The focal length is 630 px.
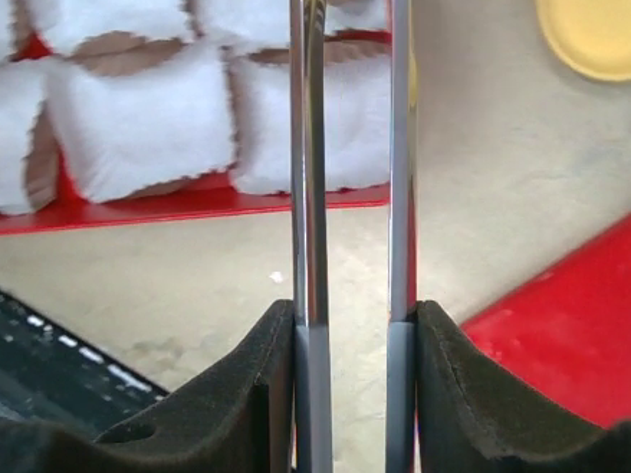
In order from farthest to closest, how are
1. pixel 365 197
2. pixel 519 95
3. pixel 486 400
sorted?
pixel 519 95 > pixel 365 197 > pixel 486 400

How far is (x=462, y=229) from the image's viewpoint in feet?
0.978

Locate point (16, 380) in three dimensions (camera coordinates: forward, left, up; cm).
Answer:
(36.7, 17.0, -8.2)

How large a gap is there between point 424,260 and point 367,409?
92 mm

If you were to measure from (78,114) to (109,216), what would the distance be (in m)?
0.052

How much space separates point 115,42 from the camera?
28.1cm

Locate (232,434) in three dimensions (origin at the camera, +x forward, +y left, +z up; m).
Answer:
(0.071, 0.009, -0.022)

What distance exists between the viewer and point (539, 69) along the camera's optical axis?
0.270 meters

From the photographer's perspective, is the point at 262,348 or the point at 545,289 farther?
the point at 545,289

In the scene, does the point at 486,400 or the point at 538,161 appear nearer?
the point at 486,400

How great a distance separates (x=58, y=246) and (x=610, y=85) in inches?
11.25

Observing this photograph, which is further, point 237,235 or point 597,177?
point 237,235

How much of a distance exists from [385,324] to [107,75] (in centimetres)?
17.9

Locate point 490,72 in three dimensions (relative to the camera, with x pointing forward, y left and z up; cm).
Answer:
(27.4, -7.8, 7.3)

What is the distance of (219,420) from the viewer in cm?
7.8

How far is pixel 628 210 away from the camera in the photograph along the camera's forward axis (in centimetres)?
28.0

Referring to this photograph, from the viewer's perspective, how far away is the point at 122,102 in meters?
0.304

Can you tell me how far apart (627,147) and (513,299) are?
0.088 meters

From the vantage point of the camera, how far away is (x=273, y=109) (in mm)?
291

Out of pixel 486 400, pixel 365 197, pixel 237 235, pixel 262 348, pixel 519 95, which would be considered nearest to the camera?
pixel 486 400

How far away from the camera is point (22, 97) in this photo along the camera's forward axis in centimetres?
29.9

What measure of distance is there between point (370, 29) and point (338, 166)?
0.059 meters

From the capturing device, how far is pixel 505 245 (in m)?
0.296
